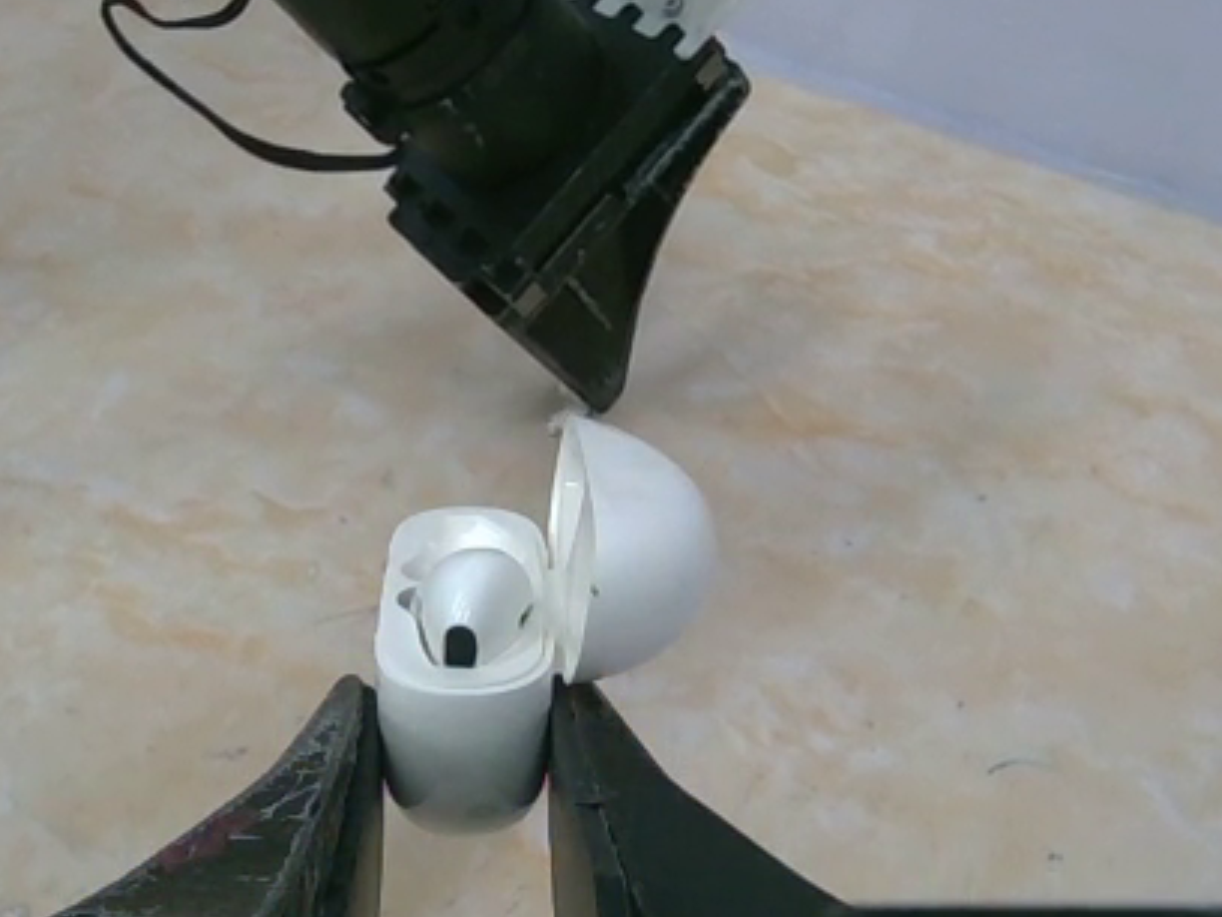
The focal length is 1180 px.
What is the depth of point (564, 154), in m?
0.320
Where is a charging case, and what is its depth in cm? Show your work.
Position in the image: (621, 561)
Endpoints: (386, 755), (653, 451)
Apparent size = sqrt((653 - 386)**2 + (755 - 451)**2) = 405 px
True size ~ 4.6 cm
Distance from the camera = focal length * true size / apparent size = 1180 * 4.6 / 405 = 13.4 cm
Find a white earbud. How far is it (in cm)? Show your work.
Position in the image: (474, 600)
Endpoints: (414, 608), (531, 608)
Apparent size = 531 - 414 = 117 px
True size ~ 1.3 cm
Distance from the camera = focal length * true size / apparent size = 1180 * 1.3 / 117 = 13.1 cm
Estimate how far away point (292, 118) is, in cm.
57.3
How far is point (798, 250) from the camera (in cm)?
49.7
